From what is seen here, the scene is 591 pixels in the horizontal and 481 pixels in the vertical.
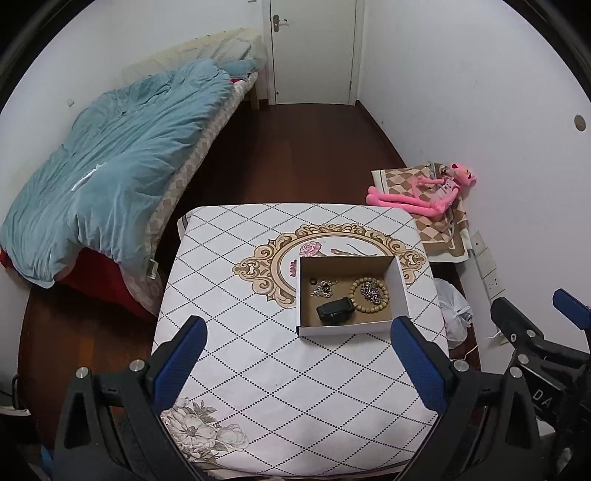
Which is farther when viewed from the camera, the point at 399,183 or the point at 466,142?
the point at 399,183

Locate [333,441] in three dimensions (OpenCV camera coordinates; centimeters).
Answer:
(5.8, 30.3, 26.5)

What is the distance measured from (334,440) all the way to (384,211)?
51.3 centimetres

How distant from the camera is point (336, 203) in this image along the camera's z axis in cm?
120.1

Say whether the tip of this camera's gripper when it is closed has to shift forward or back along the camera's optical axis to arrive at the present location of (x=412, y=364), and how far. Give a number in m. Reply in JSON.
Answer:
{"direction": "back", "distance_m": 0.047}

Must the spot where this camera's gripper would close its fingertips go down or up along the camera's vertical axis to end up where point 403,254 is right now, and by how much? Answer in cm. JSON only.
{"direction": "up", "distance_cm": 2.9}

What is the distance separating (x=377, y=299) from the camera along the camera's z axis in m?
0.40

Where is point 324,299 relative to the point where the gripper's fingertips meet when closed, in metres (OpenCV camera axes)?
(0.050, 0.053, 0.279)

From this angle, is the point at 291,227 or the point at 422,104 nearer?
the point at 291,227

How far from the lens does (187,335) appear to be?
90 mm

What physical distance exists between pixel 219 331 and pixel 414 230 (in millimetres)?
489

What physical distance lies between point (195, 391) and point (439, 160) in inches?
49.90

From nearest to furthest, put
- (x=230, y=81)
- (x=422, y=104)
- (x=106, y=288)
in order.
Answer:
1. (x=106, y=288)
2. (x=422, y=104)
3. (x=230, y=81)

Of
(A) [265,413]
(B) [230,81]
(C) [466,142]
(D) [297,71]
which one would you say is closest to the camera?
(A) [265,413]

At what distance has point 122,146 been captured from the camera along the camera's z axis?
0.62 m

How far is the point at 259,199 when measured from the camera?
4.005 feet

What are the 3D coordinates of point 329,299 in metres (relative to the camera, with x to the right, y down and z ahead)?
(0.060, 0.088, 0.409)

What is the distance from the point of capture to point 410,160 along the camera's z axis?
47.26 inches

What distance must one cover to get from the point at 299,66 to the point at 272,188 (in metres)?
1.55

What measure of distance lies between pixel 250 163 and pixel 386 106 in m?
1.14

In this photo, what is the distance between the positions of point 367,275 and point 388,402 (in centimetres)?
24.5

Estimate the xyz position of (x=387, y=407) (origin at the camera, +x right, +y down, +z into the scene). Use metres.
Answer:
(0.152, 0.262, 0.293)

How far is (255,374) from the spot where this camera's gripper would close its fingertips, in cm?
27.4

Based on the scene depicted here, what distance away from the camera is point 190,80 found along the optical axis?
103.3cm

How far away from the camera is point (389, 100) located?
1329mm

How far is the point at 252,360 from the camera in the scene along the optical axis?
348 mm

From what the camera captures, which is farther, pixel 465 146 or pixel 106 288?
pixel 465 146
